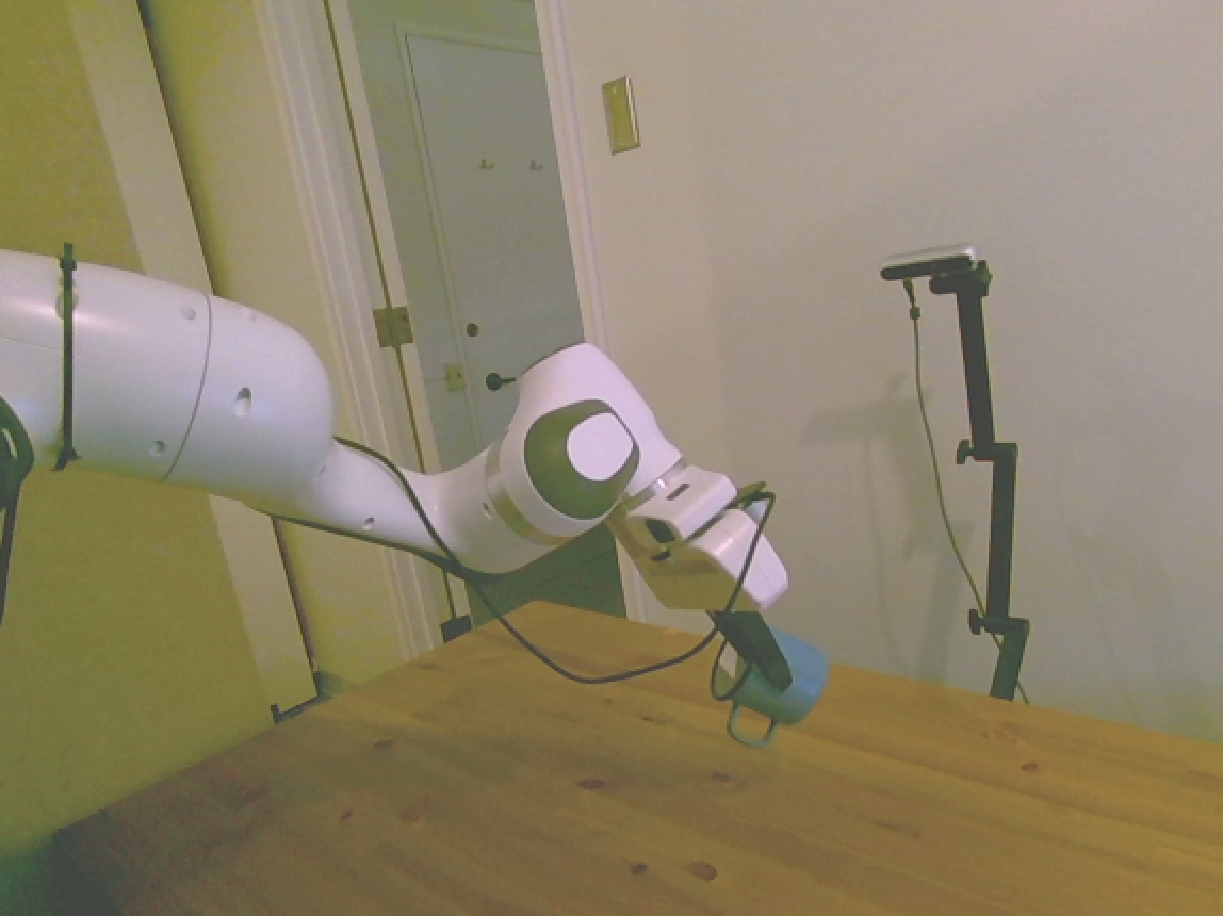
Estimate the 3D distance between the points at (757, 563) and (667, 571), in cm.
13.3
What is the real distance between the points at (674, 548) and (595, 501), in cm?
9.8
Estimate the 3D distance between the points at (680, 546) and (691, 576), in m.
0.056
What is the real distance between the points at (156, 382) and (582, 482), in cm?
27.0
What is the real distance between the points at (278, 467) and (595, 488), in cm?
21.3
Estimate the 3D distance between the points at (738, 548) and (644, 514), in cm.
8.3
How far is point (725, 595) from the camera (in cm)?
68.1
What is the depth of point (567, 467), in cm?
59.3
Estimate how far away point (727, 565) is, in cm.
63.7
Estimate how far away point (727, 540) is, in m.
0.642
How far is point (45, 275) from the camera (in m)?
0.400
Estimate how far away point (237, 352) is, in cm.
44.4
